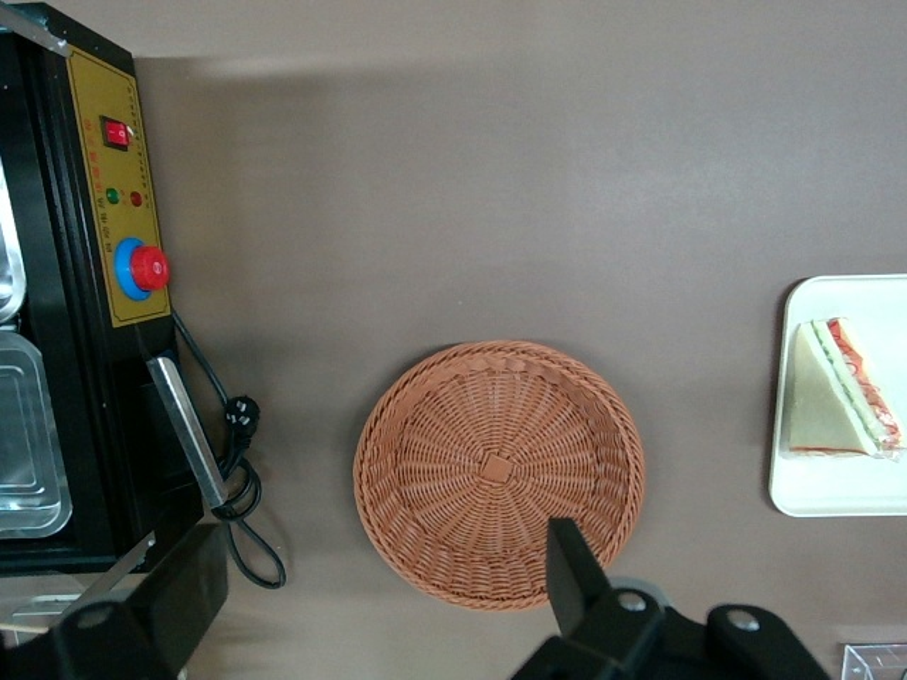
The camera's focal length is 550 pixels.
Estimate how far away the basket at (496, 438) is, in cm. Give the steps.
Real size: about 28.9 cm
Edges: (376, 547), (618, 398)
Size in the image = sqrt((618 - 376)^2 + (547 - 398)^2) = 284 px
Depth = focal length * real size / size in the image = 550 * 28.9 / 284 = 56.0 cm
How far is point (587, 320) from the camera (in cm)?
57.5
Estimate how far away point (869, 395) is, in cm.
51.3
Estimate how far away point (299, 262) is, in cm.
56.9
